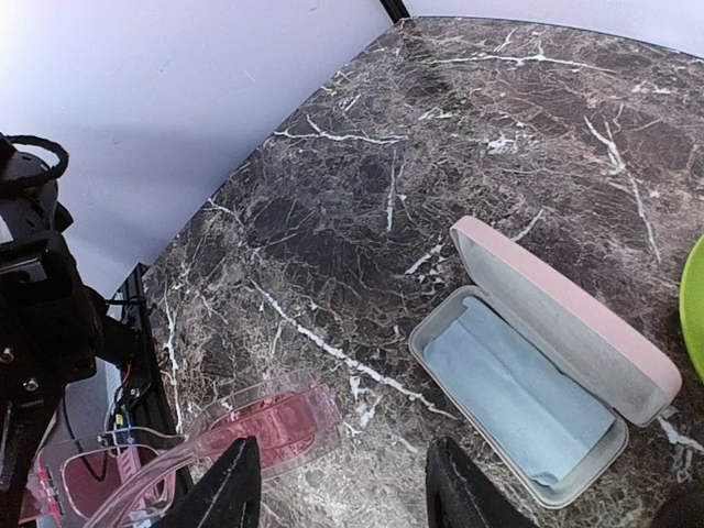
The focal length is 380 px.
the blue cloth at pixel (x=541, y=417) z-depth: 0.201m.
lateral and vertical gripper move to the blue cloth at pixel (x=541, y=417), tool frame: 0.125m right and 0.086m down.
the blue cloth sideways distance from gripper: 0.125m right.
